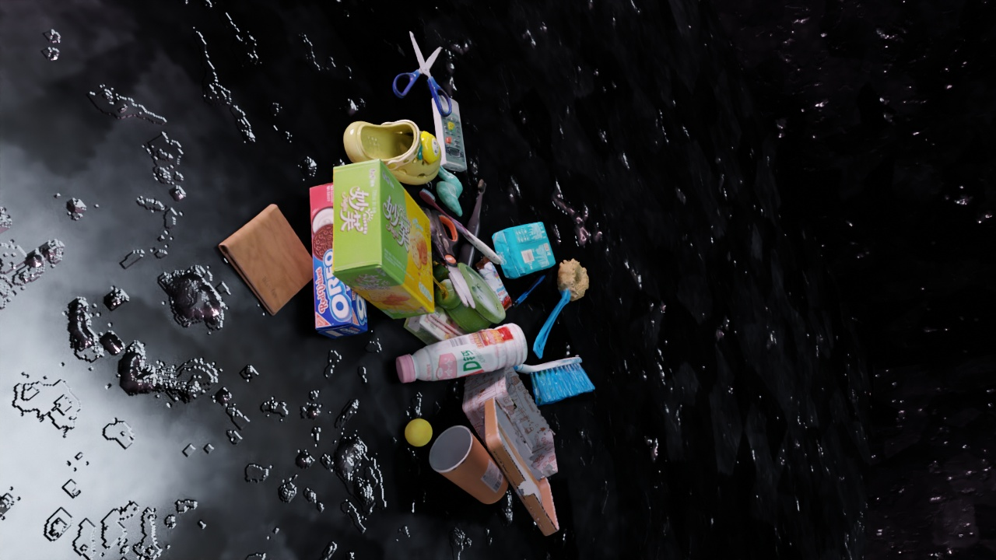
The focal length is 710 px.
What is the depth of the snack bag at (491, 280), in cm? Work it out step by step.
Opposite edges: (480, 260), (511, 305)
Physical span parallel to the image plane ≈ 9.8 cm
Apparent span = sqrt((511 - 480)^2 + (305 - 260)^2) = 55 px
Depth = focal length * physical span / apparent span = 710 * 9.8 / 55 = 126.5 cm
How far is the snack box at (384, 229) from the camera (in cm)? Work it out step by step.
Opposite edges: (381, 160), (387, 315)
Physical span parallel to the image plane ≈ 21.6 cm
Apparent span = sqrt((387 - 381)^2 + (315 - 160)^2) = 155 px
Depth = focal length * physical span / apparent span = 710 * 21.6 / 155 = 98.9 cm
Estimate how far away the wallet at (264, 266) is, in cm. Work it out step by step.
Opposite edges: (245, 223), (298, 292)
Physical span parallel to the image plane ≈ 11.4 cm
Apparent span = sqrt((298 - 245)^2 + (292 - 223)^2) = 87 px
Depth = focal length * physical span / apparent span = 710 * 11.4 / 87 = 93.0 cm
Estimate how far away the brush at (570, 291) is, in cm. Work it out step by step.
Opposite edges: (573, 258), (541, 358)
Physical span parallel to the image plane ≈ 20.6 cm
Apparent span = sqrt((573 - 541)^2 + (358 - 258)^2) = 105 px
Depth = focal length * physical span / apparent span = 710 * 20.6 / 105 = 139.3 cm
